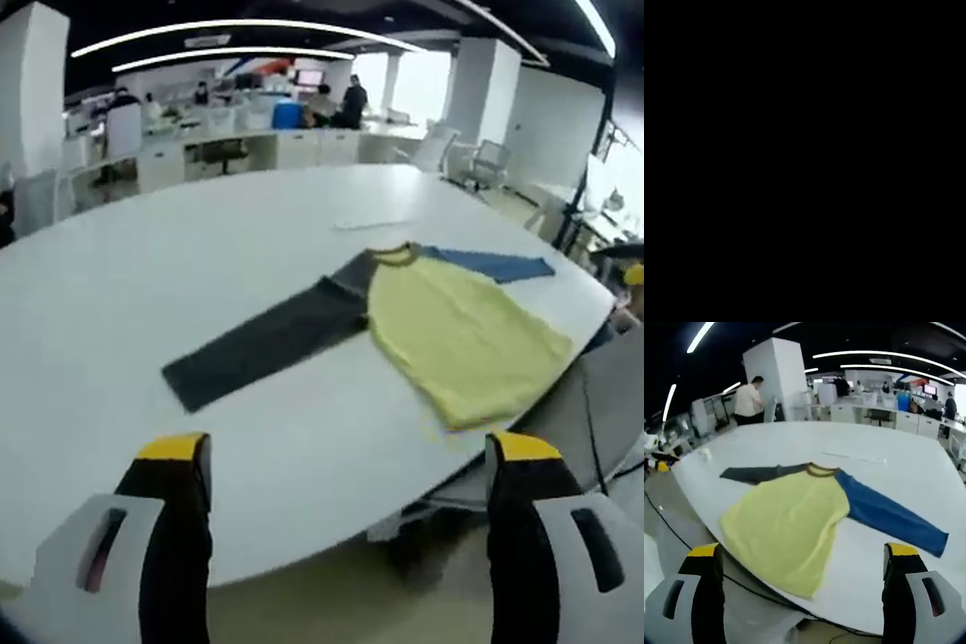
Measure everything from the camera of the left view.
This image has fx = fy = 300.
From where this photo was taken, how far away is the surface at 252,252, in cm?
61.0 centimeters

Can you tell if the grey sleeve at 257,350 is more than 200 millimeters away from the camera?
yep

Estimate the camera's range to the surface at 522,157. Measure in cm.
374.8 centimeters

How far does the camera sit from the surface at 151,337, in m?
0.417 meters

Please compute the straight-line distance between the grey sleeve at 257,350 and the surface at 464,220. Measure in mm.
791 millimeters

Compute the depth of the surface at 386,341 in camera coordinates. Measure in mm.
433 millimeters

